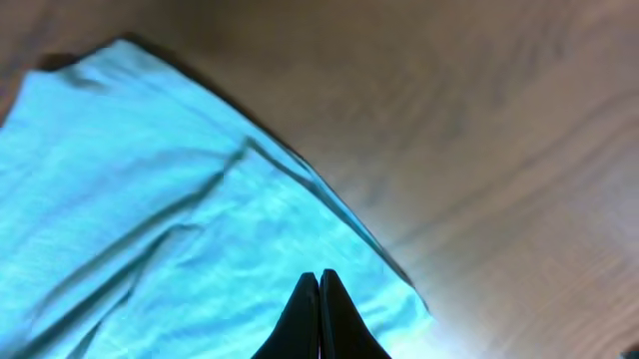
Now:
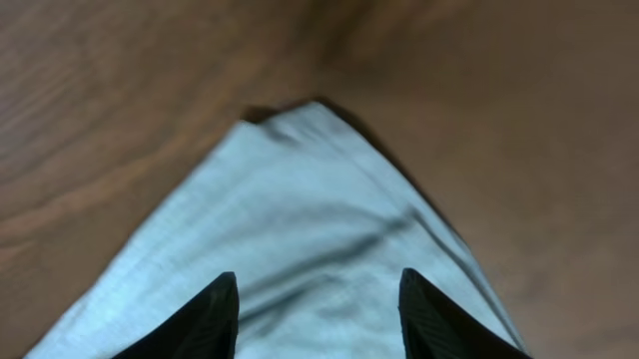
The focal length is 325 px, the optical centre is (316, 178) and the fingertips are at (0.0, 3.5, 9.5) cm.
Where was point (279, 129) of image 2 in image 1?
[83, 75]
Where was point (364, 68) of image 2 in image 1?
out of view
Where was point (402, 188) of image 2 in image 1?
[233, 118]
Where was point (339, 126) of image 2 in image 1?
[151, 62]
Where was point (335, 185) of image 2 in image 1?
[164, 128]
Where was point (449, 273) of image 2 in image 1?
[294, 193]
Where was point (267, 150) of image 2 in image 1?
[73, 99]
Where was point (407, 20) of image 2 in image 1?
out of view
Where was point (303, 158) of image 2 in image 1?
[118, 103]
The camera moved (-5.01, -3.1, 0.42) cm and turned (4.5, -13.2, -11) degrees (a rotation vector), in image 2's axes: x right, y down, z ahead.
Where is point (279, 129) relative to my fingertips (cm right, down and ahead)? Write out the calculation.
Same point in image 1: (83, 75)
Lens distortion: small
Without the rotation = (83, 75) rotated by (-4.5, 13.2, 11) degrees = (203, 82)
Parallax in x = 203 - 279 = -76 px
Pixels from centre = 203 - 316 = -113 px
Depth = (focal length · move right - pixels from centre · move ahead) / parallax = (325 · (-5.01) - (-113) · 0.42) / (-76) = (-1628.25 - (-47.46)) / (-76) = -1580.79 / (-76) = 20.8 cm
Right of the camera = (x - centre x) · depth / focal length = (279 - 316) · 20.8 / 325 = -2.4 cm
Down from the camera = (y - centre y) · depth / focal length = (129 - 178) · 20.8 / 325 = -3.1 cm
From the fingertips = (right, down, depth) - fingertips = (-2.4, -3.1, 20.8) - (0.0, 3.5, 9.5) = (-2.4, -6.6, 11.3) cm
Between the fingers? no
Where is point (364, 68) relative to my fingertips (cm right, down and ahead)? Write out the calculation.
Same point in image 1: out of view, so can't triangulate
Depth ≈ 19.0 cm
Right of the camera = (x - centre x) · depth / focal length = (364 - 316) · 19.0 / 325 = 2.8 cm
Down from the camera = (y - centre y) · depth / focal length = (68 - 178) · 19.0 / 325 = -6.4 cm
From the fingertips = (right, down, depth) - fingertips = (2.8, -6.4, 19.0) - (0.0, 3.5, 9.5) = (2.8, -9.9, 9.5) cm
Between the fingers? no
